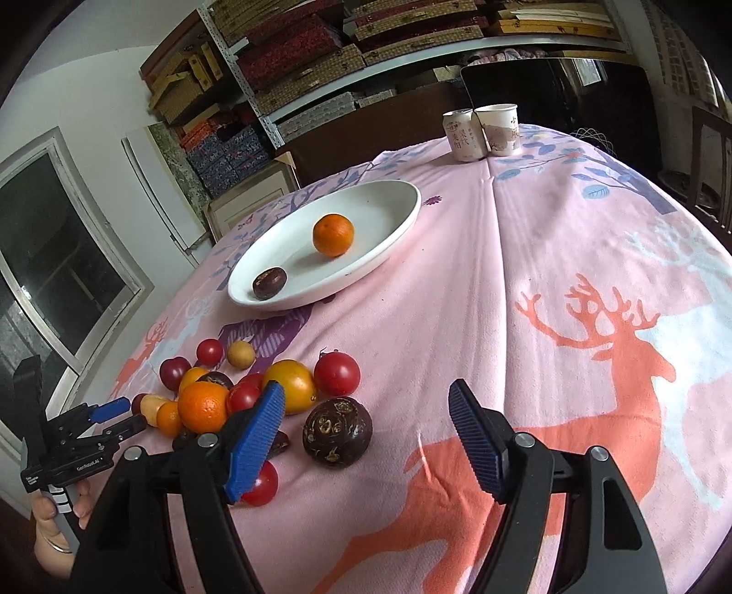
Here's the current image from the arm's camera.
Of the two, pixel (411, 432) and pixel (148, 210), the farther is pixel (148, 210).
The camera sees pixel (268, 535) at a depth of 117mm.
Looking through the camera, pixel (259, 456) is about 82mm away.
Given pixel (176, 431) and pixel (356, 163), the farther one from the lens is pixel (356, 163).
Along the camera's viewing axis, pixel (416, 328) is 196mm out.
